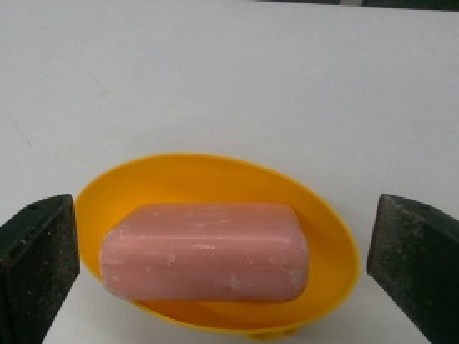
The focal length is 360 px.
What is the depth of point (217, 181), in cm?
17.4
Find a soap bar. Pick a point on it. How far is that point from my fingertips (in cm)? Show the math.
Where the fingertips would meet: pixel (221, 221), depth ≈ 11.2 cm
Soap bar: pixel (187, 251), depth ≈ 13.0 cm
Forward = object depth − fingertip depth = 13.0 − 11.2 = 1.8 cm
Right of the fingertips ≈ -1.1 cm
Down from the fingertips ≈ 1.2 cm
Distance = √(forward² + right² + down²) = √(1.8² + (-1.1)² + 1.2²) = 2.4 cm
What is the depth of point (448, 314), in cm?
7.1
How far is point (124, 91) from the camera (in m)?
0.288
